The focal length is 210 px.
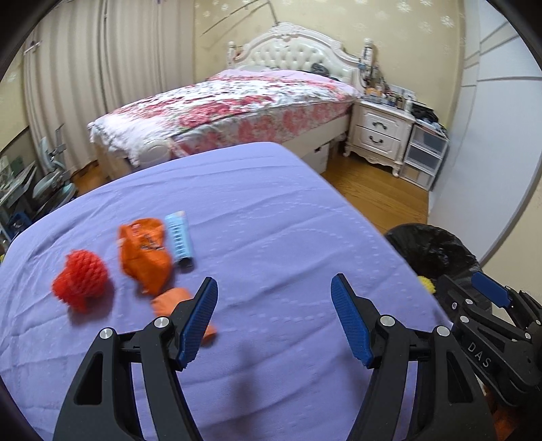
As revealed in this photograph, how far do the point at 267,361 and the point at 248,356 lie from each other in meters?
0.01

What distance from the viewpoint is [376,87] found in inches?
55.91

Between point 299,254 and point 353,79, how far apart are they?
211.2cm

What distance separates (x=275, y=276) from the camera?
0.585 ft

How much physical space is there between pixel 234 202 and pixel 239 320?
0.15 m

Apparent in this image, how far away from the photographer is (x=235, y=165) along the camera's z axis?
1.053 ft

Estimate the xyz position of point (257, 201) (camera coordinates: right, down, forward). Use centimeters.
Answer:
(-2.0, -3.2, 25.2)

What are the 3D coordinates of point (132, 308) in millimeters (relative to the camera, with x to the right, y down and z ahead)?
(-130, 74, 147)

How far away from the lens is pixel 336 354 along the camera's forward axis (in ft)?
0.42

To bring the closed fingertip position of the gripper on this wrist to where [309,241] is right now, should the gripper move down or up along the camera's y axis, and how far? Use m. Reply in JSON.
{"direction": "up", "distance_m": 0.021}

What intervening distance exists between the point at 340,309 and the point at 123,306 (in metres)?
0.19

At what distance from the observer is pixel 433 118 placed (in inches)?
43.75

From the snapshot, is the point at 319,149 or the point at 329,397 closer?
the point at 329,397

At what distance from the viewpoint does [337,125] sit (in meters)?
1.39

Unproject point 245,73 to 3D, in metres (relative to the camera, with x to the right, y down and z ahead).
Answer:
(-0.301, -1.639, 1.759)

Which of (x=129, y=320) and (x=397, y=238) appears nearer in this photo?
(x=129, y=320)

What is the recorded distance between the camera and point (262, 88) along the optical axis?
3.410 ft

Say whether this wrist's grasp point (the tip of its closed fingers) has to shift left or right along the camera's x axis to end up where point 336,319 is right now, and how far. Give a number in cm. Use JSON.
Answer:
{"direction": "right", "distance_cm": 5.0}

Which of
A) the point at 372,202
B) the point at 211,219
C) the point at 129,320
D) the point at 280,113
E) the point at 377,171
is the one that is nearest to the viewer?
the point at 129,320

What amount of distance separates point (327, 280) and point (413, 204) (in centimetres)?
152.0

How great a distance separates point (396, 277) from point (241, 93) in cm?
106.3

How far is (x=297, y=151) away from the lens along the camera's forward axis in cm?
110.9

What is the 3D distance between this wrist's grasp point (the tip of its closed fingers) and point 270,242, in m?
0.08

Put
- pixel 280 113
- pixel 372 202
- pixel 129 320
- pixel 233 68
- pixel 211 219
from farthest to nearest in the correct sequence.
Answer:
pixel 233 68 → pixel 372 202 → pixel 280 113 → pixel 211 219 → pixel 129 320

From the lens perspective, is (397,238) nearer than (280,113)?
Yes

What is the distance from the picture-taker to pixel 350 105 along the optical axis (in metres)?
1.36

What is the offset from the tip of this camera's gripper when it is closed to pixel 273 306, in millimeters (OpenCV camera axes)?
(0, 28, 28)
